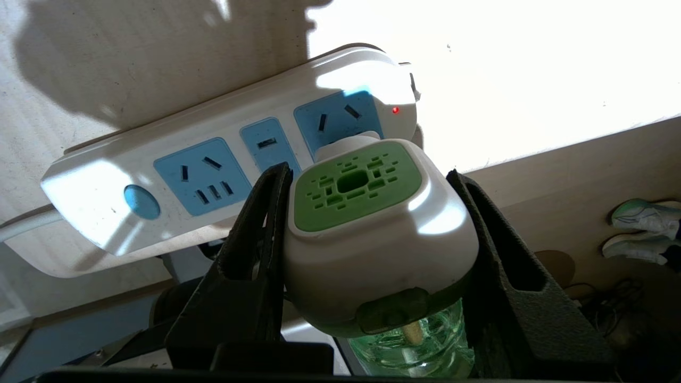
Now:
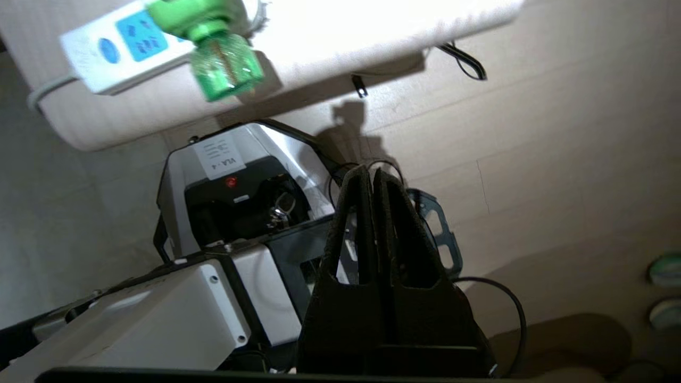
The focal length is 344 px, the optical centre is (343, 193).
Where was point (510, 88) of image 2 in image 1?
hidden
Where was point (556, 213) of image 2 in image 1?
[547, 167]
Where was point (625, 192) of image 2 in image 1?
[614, 147]
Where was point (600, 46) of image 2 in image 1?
out of view
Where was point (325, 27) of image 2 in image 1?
[497, 132]
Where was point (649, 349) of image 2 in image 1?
[592, 273]
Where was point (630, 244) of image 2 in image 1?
[603, 192]
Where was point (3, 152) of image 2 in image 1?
out of view
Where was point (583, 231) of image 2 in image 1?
[567, 183]
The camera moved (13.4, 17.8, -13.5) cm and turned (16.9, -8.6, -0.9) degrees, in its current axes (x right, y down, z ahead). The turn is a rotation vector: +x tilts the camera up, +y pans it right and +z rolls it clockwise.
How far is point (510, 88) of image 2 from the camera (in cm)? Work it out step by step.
Same point in image 1: hidden, so can't triangulate
Depth by eye ≈ 101.4 cm
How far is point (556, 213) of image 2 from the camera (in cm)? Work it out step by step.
Same point in image 1: (547, 167)
Lens distortion: small
Without the rotation = (547, 167) rotated by (-16.9, 8.6, 0.9) degrees = (630, 277)
Shift in x = 630 - 556 = 74 px
Pixels from centre = 630 - 343 = 287 px
Depth = (focal length × move right - pixels from centre × move ahead) / shift = (344 × 13.4 - 287 × (-13.5)) / 74 = (4609.6 - (-3874.5)) / 74 = 8484.1 / 74 = 114.7 cm
